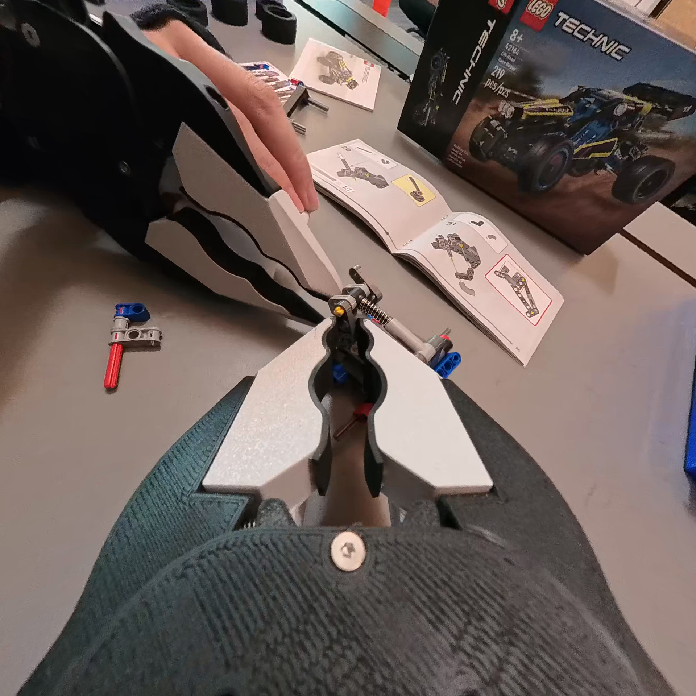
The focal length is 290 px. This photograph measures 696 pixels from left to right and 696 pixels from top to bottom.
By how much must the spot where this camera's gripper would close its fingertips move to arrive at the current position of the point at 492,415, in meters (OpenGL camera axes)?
(0.095, -0.059, -0.040)

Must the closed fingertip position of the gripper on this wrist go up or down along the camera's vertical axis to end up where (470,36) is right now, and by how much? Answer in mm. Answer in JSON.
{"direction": "up", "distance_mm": 259}

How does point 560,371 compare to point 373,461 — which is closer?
point 373,461

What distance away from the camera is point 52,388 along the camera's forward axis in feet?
0.455

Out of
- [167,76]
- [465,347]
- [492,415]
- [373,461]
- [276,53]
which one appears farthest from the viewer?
[276,53]

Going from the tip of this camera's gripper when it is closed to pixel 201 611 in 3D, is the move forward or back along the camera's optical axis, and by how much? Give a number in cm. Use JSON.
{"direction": "back", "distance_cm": 11.0}

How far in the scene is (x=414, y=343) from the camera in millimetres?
142

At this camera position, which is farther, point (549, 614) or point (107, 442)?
point (107, 442)

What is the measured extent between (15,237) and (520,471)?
0.884ft

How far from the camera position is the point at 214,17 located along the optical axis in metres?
0.371

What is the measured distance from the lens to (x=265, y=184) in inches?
4.91

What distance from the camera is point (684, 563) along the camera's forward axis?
0.575 feet

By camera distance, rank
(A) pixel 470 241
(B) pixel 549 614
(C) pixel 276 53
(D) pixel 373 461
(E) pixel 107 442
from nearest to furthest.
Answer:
(B) pixel 549 614 < (D) pixel 373 461 < (E) pixel 107 442 < (A) pixel 470 241 < (C) pixel 276 53

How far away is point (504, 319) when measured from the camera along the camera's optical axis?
0.233 meters

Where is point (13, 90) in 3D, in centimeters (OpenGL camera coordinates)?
(-13.3, 10.2, -11.6)

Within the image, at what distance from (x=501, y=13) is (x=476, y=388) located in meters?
0.303

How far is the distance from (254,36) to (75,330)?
0.447 meters

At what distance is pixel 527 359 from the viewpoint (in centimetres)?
22.2

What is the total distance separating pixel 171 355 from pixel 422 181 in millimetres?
274

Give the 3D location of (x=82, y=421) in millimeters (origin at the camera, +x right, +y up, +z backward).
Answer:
(-123, -34, -135)

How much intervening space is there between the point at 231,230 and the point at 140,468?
139 millimetres

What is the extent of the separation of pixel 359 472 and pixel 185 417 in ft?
0.306

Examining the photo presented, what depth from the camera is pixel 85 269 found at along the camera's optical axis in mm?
171

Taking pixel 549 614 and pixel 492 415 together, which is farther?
pixel 492 415

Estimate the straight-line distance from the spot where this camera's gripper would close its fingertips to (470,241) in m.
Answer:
0.168

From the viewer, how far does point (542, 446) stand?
0.190 metres

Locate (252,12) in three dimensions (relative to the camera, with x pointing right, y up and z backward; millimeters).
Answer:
(-133, 467, -407)
